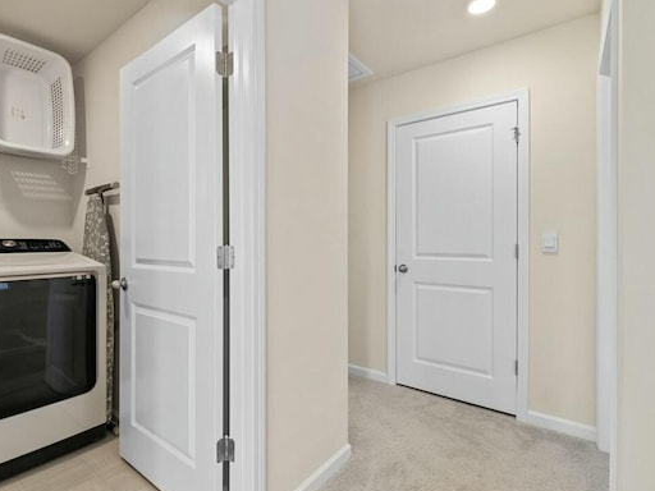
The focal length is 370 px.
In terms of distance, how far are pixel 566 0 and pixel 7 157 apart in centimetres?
340

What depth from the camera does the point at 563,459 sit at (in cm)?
199

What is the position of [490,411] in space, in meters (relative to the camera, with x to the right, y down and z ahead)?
(1.06, 1.09, 2.54)

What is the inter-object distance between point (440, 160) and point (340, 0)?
1301mm

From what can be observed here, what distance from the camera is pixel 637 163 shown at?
121cm

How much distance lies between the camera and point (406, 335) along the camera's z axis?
2.88 m

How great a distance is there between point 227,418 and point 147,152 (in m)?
1.19

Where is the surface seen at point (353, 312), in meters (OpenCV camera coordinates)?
(0.21, 0.56, 3.15)

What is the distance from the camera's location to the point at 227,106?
1400mm

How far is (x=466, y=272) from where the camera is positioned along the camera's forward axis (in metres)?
2.63

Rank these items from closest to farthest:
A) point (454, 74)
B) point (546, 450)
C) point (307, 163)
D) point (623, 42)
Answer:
1. point (623, 42)
2. point (307, 163)
3. point (546, 450)
4. point (454, 74)

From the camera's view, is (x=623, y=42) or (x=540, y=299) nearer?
(x=623, y=42)

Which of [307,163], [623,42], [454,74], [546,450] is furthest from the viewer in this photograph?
[454,74]

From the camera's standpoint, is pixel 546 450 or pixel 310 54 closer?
pixel 310 54

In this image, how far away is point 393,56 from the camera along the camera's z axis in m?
2.61

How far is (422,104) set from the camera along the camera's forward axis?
279cm

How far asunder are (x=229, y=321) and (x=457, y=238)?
184 centimetres

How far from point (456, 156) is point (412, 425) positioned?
5.86 feet

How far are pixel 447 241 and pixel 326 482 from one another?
1.72 m

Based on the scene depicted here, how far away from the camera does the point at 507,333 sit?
2.49 m

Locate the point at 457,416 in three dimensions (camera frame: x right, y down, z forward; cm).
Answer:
(82, 109, 245)

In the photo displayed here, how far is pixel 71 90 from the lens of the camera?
2.25 meters
